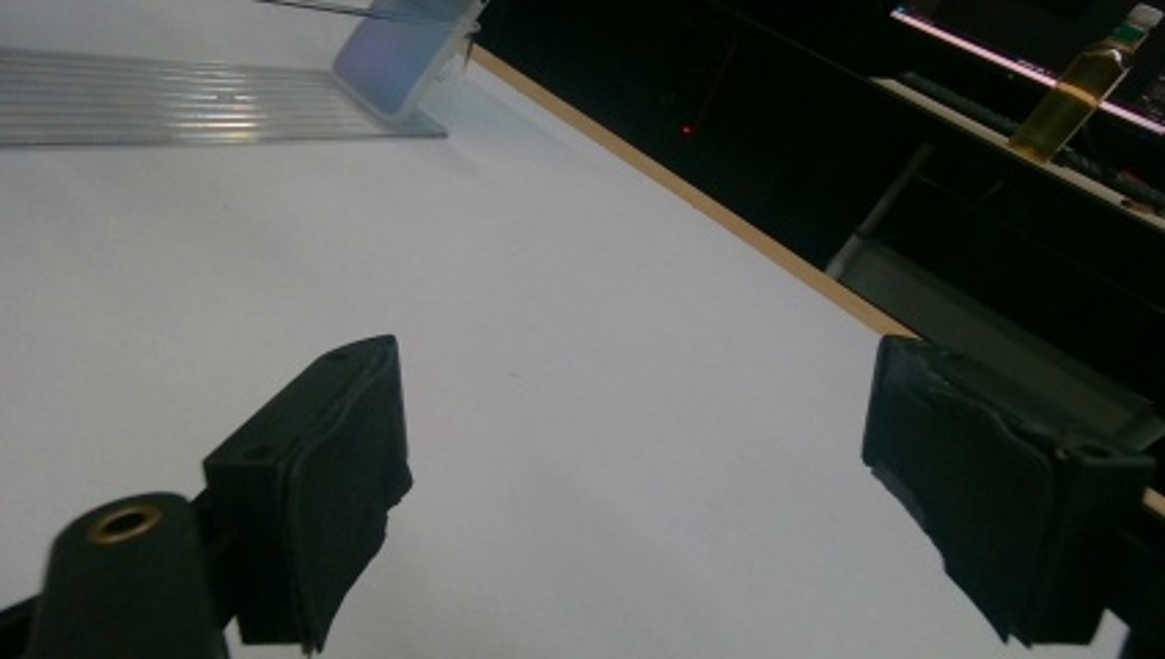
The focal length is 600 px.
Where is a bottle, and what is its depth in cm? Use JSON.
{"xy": [1097, 70], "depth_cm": 97.2}
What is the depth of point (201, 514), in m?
0.064
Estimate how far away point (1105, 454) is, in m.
0.062
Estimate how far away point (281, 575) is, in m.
0.063
